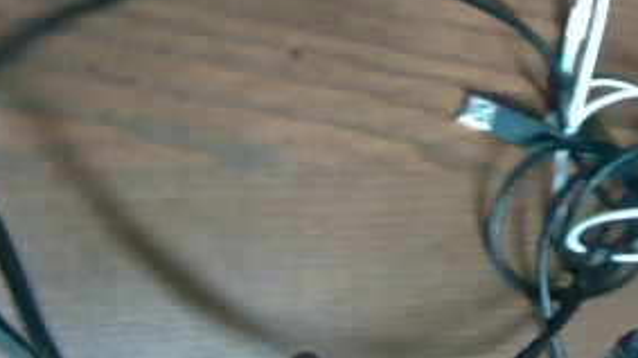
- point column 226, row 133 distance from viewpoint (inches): 11
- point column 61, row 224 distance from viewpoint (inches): 11
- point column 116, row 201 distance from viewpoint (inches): 11
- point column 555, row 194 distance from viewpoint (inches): 13
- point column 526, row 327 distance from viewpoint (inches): 12
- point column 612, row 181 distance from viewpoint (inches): 13
